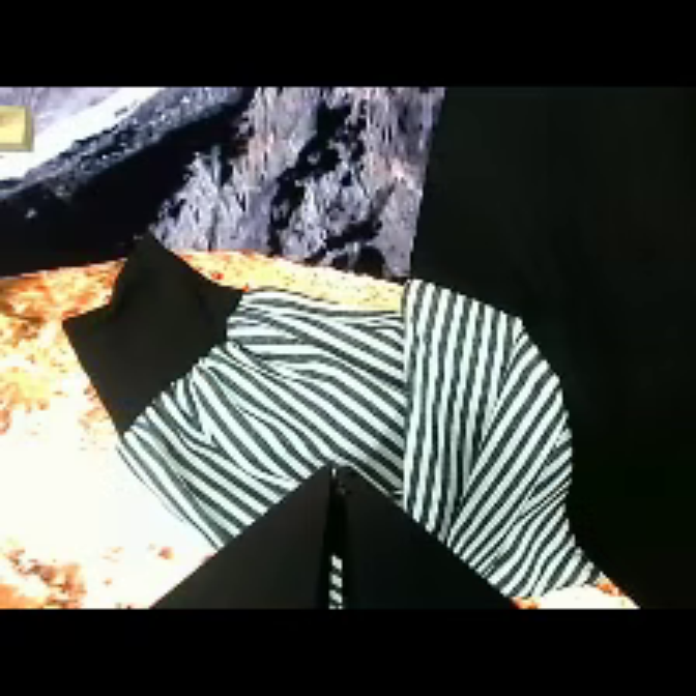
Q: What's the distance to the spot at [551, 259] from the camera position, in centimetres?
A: 34.6
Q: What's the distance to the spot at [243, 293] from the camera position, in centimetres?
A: 38.1
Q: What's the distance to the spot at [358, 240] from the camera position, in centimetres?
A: 39.5
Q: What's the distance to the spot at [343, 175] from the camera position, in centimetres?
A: 39.8
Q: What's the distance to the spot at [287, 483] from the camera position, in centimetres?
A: 34.8
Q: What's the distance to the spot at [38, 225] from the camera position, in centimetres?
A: 38.8
